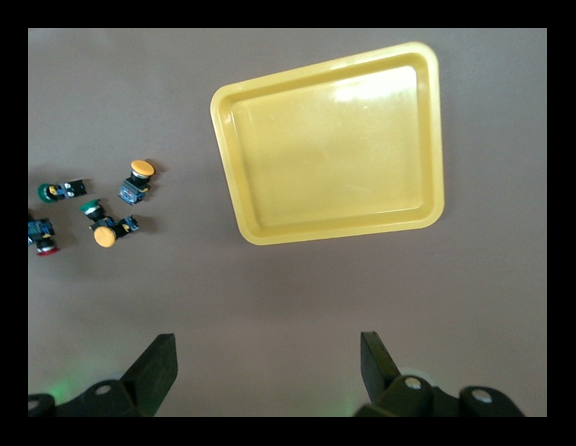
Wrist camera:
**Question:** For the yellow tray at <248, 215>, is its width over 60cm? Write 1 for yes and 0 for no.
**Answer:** 0

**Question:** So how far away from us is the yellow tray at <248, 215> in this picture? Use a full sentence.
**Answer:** The yellow tray at <248, 215> has a depth from the camera of 54.9cm.

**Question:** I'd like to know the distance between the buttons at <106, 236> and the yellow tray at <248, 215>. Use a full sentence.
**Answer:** The real-world distance between the buttons at <106, 236> and the yellow tray at <248, 215> is approximately 25.4cm.

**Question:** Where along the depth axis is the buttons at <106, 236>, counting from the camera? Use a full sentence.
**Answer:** The depth of the buttons at <106, 236> is 55.1cm.

